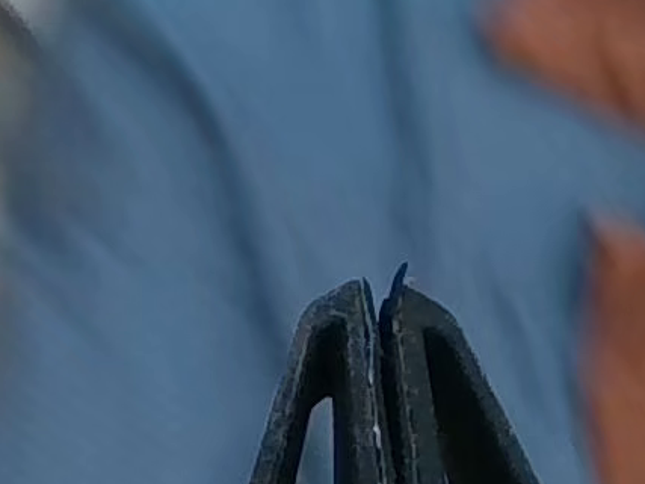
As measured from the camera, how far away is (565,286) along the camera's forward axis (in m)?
0.50

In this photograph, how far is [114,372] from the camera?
1.390 feet

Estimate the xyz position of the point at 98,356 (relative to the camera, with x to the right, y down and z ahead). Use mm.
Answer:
(-98, 50, 425)

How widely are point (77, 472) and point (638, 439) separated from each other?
26.3cm

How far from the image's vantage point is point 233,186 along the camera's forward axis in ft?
1.57

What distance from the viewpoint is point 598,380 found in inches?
18.79

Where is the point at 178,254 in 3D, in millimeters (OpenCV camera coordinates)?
(-67, 7, 455)

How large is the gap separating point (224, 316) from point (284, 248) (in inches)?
1.82

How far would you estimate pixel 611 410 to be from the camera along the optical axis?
473 mm

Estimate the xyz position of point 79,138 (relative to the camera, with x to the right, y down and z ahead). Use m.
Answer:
(-0.118, -0.049, 0.478)

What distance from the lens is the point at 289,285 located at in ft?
1.51

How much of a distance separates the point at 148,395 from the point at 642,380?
0.781ft

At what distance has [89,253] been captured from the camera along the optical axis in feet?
1.47

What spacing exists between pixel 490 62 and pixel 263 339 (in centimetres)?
21.4

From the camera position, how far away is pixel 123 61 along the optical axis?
501mm

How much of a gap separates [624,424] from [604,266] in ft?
0.26

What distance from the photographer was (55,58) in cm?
51.0

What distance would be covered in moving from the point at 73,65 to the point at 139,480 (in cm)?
21.4
